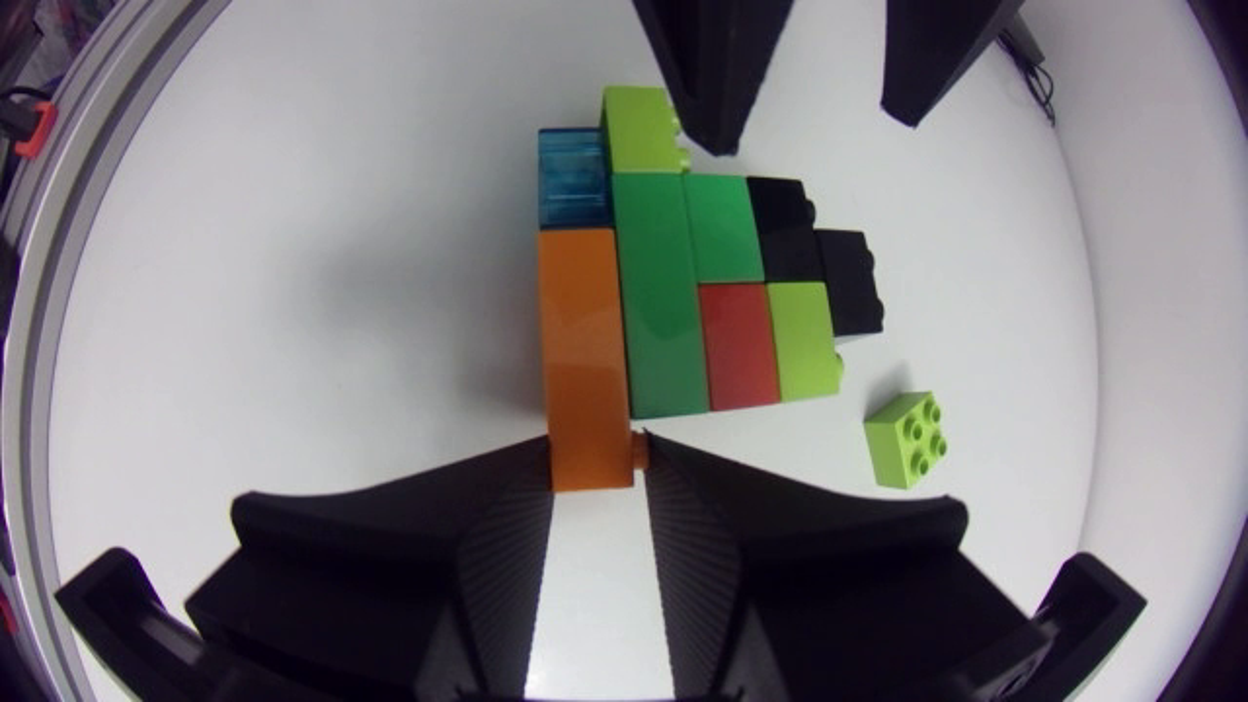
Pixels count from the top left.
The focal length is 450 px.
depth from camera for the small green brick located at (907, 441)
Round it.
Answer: Around 6 in
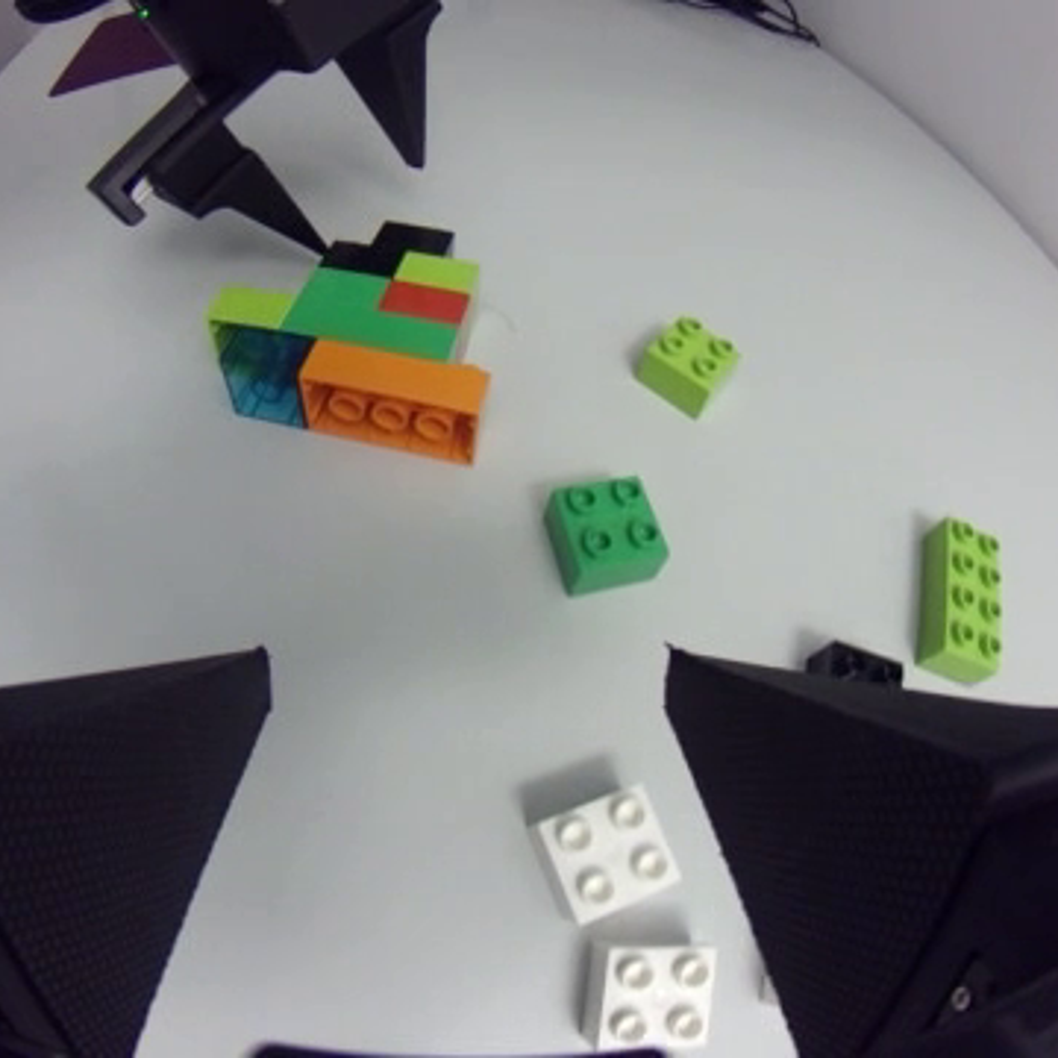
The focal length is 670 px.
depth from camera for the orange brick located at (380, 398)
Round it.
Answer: Around 9 in
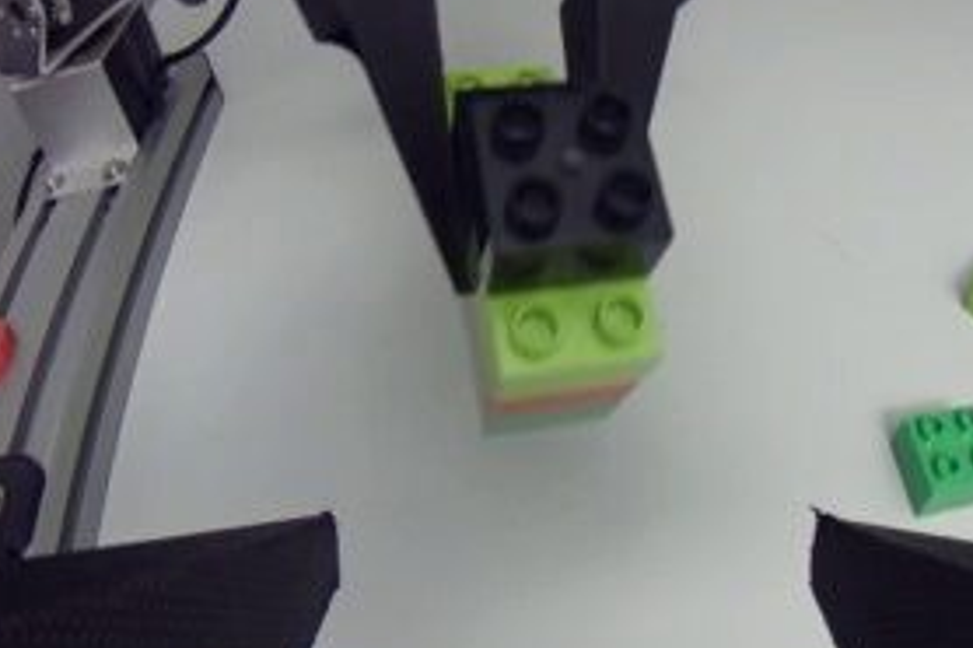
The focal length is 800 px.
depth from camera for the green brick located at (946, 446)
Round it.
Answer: Around 10 in
